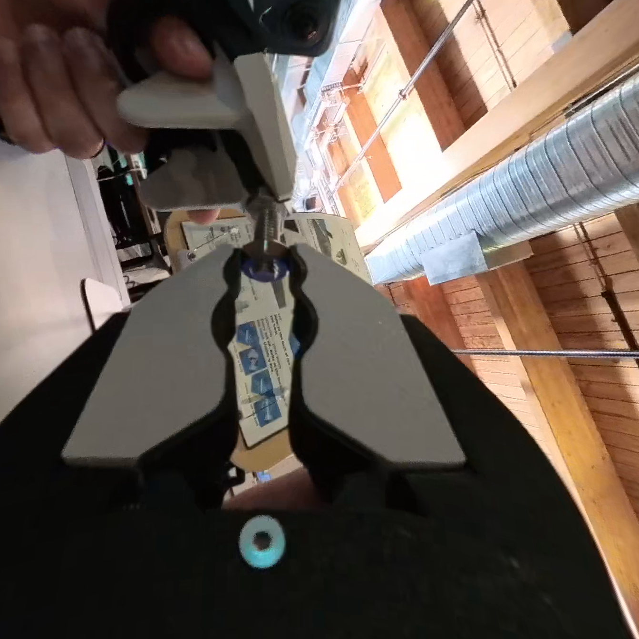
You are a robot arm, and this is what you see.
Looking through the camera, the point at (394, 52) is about 134.7 in away.
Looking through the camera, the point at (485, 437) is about 2.9 in away.
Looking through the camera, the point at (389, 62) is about 156.8 in away.
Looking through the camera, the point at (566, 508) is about 2.6 in away.
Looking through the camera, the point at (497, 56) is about 112.6 in away.
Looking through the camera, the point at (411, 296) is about 181.3 in away.
